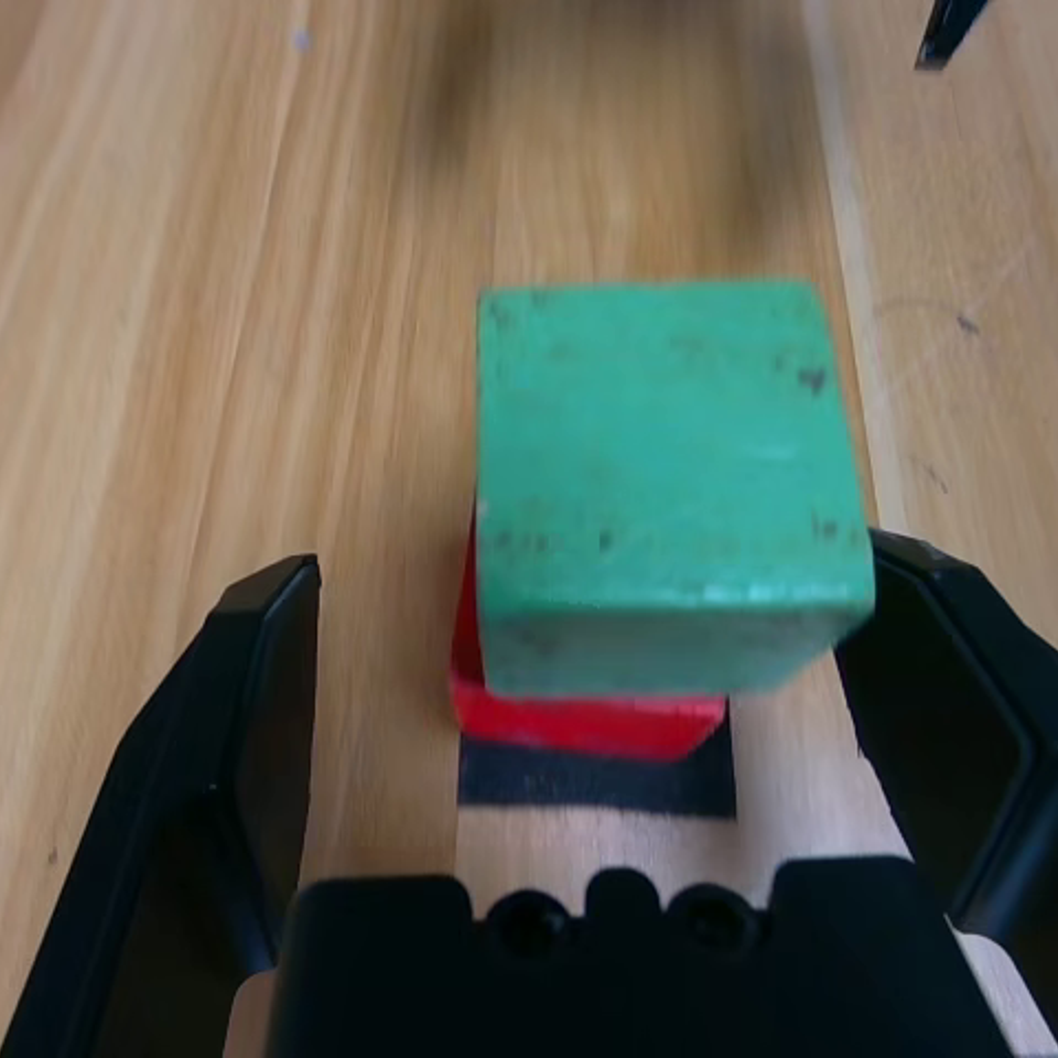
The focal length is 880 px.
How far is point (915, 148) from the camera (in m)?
0.214
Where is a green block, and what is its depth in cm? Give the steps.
Location: (662, 474)
Endpoints: (474, 491), (862, 491)
Size in pixels = 862 − 474 = 388 px
Real size ≈ 4.0 cm
Distance = focal length × real size / size in pixels = 880 × 4.0 / 388 = 9.1 cm
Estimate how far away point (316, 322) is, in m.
0.200
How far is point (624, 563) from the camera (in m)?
0.088
